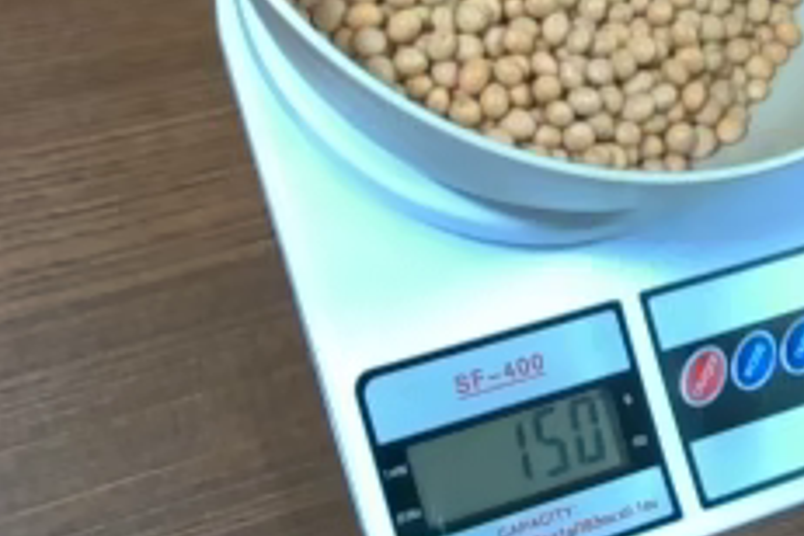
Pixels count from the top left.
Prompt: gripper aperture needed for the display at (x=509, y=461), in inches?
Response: 0.8 inches.

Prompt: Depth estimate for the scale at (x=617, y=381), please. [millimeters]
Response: 275 millimeters.

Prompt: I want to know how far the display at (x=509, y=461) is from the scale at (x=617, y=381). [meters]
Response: 0.033 meters.

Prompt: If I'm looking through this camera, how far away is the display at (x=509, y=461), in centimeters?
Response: 26.6 centimeters.

